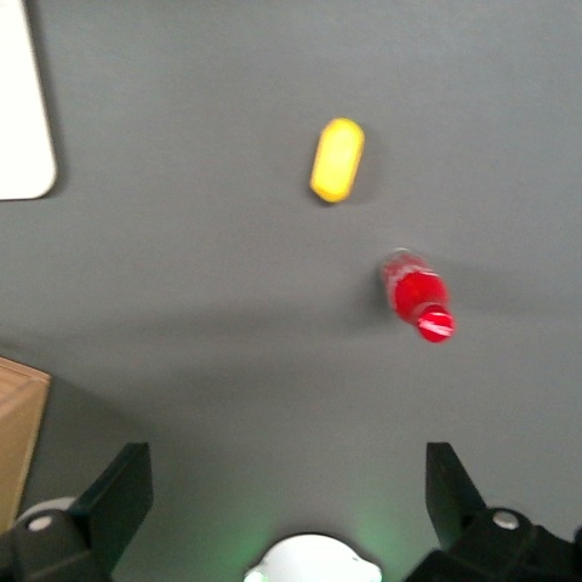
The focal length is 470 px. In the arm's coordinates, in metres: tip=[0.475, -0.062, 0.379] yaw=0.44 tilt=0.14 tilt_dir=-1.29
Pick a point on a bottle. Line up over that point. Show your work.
Bottle: pixel (416, 291)
Going straight down, the gripper lands at: (312, 247)
Offset right in the picture ≈ 0.092 m
Offset up in the picture ≈ -0.017 m
Picture right, in the arm's axes = (cos(yaw), sin(yaw)) = (cos(0.44), sin(0.44)) = (0.905, 0.426)
Picture up, in the arm's axes = (-sin(yaw), cos(yaw)) = (-0.426, 0.905)
Move = offset right × picture right + offset up × picture up = 0.092 × (0.905, 0.426) + (-0.017) × (-0.426, 0.905) = (0.091, 0.024) m
Target = tip + move = (0.475, -0.062) + (0.091, 0.024) = (0.566, -0.038) m
Length of the move = √(0.091² + 0.024²) = 0.094 m
Lined up before the move (within 0.02 m)? 0.094 ≥ 0.02, so no
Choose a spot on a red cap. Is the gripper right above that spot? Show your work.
Red cap: pixel (434, 324)
Going straight down, the gripper lands at: (312, 247)
Offset right in the picture ≈ 0.097 m
Offset up in the picture ≈ -0.029 m
Picture right, in the arm's axes = (cos(yaw), sin(yaw)) = (cos(0.44), sin(0.44)) = (0.905, 0.426)
Picture up, in the arm's axes = (-sin(yaw), cos(yaw)) = (-0.426, 0.905)
Move = offset right × picture right + offset up × picture up = 0.097 × (0.905, 0.426) + (-0.029) × (-0.426, 0.905) = (0.100, 0.015) m
Target = tip + move = (0.475, -0.062) + (0.100, 0.015) = (0.575, -0.047) m
Length of the move = √(0.100² + 0.015²) = 0.101 m
Lined up (within 0.02 m)? 0.101 ≥ 0.02, so no
